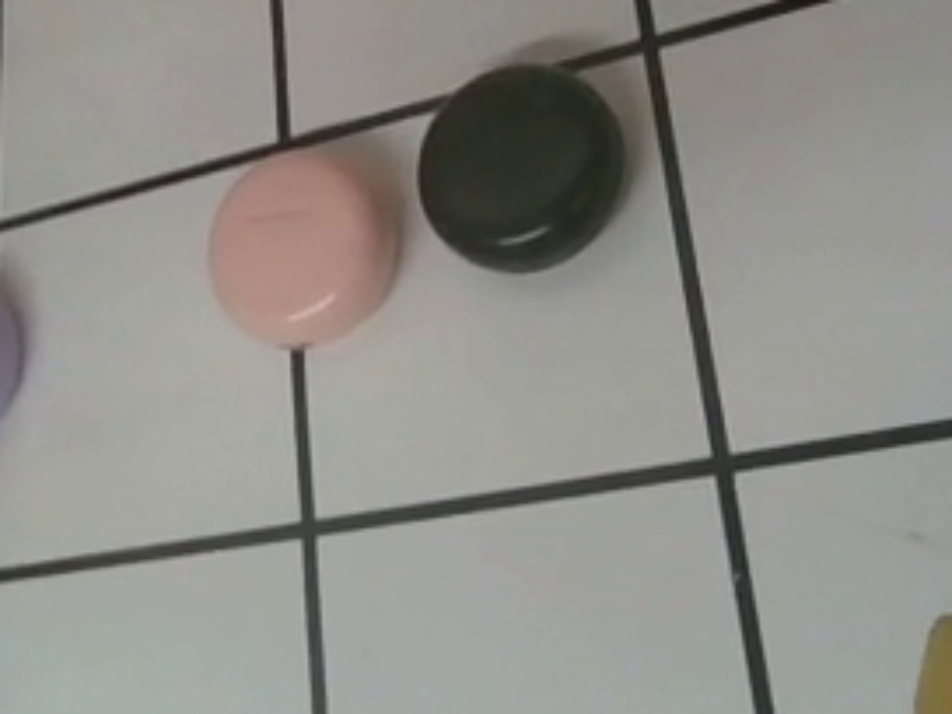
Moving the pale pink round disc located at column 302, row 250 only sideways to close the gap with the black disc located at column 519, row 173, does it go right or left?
right

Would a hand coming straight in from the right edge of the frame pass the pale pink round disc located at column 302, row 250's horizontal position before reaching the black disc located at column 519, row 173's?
no

